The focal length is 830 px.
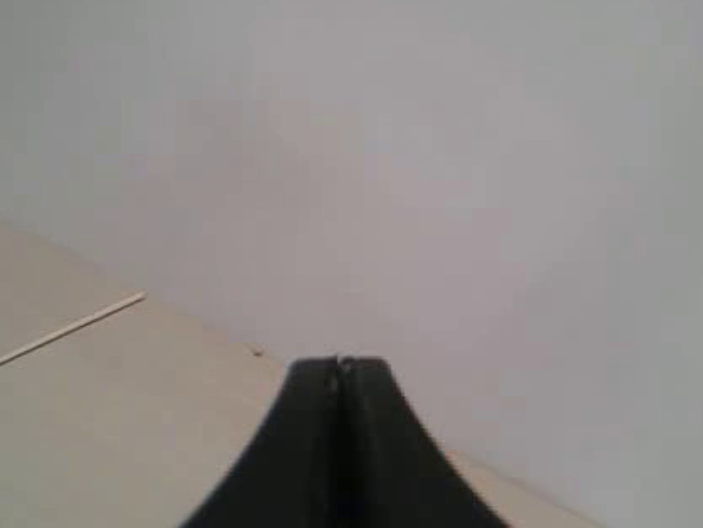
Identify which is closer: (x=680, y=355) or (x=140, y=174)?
(x=680, y=355)

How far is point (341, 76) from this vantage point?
66.7 centimetres

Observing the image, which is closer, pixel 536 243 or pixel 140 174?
pixel 536 243

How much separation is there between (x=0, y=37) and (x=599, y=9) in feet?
1.771

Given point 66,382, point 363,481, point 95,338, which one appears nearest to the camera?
point 363,481

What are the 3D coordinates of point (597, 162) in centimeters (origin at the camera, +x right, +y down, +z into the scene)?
(18.5, -7.6, 62.4)

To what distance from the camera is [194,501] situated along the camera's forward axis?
550 mm

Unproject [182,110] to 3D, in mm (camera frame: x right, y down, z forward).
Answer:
(-150, -136, 728)

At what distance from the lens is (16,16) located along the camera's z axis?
753mm

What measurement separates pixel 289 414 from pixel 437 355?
634mm

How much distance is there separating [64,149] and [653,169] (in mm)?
527

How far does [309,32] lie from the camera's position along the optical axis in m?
0.664

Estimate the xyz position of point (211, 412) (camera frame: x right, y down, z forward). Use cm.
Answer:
(-11.0, 11.6, 66.3)

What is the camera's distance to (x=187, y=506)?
1.786ft

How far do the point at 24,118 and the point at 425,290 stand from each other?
420 millimetres

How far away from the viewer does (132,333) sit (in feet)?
2.436

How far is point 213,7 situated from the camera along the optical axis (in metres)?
0.685

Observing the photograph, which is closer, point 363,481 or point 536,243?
point 363,481

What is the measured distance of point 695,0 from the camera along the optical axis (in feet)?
1.850

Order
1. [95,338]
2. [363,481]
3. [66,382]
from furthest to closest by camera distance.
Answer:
[95,338], [66,382], [363,481]

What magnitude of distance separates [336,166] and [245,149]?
8.6 cm

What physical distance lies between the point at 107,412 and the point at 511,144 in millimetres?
363

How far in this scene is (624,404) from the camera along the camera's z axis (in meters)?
0.685
